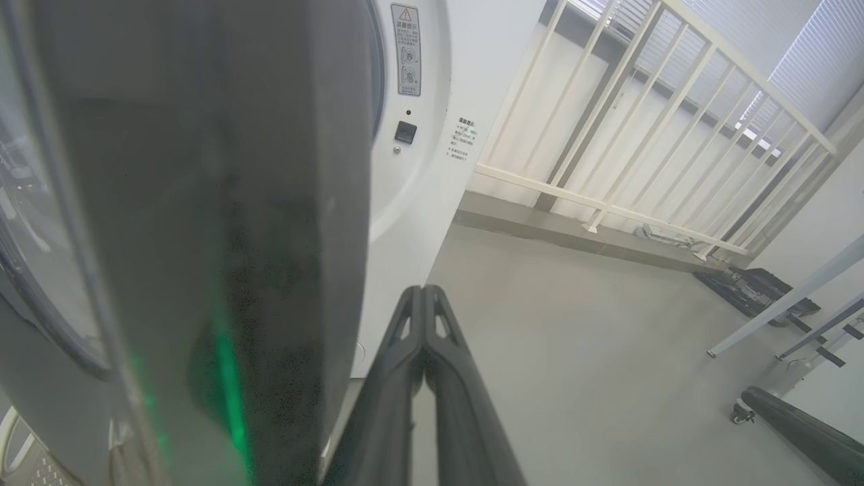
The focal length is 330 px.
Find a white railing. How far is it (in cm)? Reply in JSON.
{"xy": [721, 210], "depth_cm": 176.5}
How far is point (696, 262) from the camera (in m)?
1.917
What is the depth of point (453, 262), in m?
1.107
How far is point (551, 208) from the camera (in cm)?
173.9
